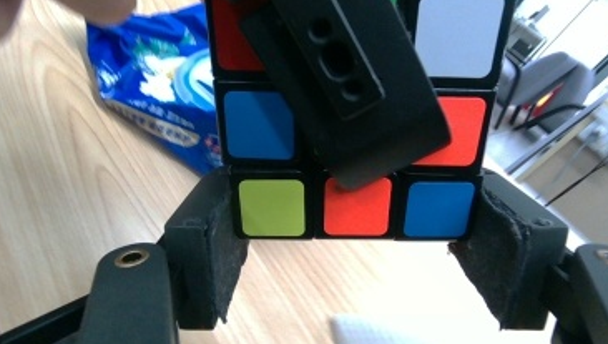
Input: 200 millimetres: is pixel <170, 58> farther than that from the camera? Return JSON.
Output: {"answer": true}
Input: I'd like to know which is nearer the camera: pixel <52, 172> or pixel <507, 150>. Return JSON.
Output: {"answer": "pixel <52, 172>"}
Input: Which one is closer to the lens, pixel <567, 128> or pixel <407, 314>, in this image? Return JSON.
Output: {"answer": "pixel <407, 314>"}
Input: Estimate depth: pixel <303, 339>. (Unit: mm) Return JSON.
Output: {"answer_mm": 182}
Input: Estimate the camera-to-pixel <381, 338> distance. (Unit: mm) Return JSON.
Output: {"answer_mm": 205}
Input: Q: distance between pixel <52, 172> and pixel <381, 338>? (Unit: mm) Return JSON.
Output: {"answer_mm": 196}
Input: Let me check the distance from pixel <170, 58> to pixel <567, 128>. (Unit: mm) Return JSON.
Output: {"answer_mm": 1522}
